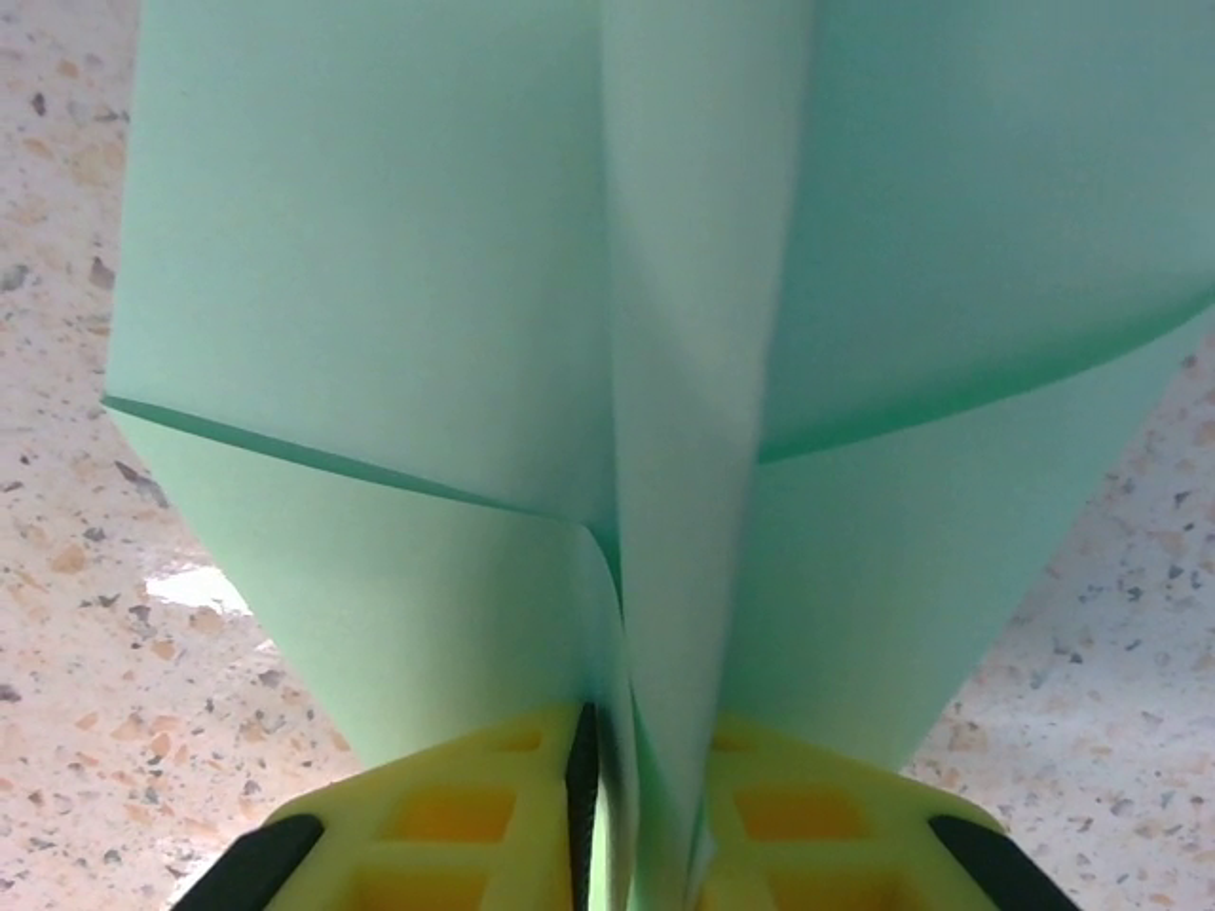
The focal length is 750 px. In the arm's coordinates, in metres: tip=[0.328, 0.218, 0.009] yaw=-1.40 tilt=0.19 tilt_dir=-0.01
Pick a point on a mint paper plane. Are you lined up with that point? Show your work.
Mint paper plane: at (672, 361)
Spot straight below the gripper: (621, 739)
Gap right in the image ≈ 0.006 m
Gap up in the image ≈ 0.048 m
Image right, in the arm's axes = (cos(yaw), sin(yaw)) = (cos(-1.40), sin(-1.40)) = (0.170, -0.985)
Image up, in the arm's axes = (-sin(yaw), cos(yaw)) = (0.985, 0.170)
Move = gap right × image right + gap up × image up = 0.006 × (0.170, -0.985) + 0.048 × (0.985, 0.170) = (0.048, 0.002) m
Target = tip + move = (0.328, 0.218) + (0.048, 0.002) = (0.376, 0.220) m
Distance to move = √(0.048² + 0.002²) = 0.048 m
Lined up (within 0.02 m)? 0.048 ≥ 0.02, so no
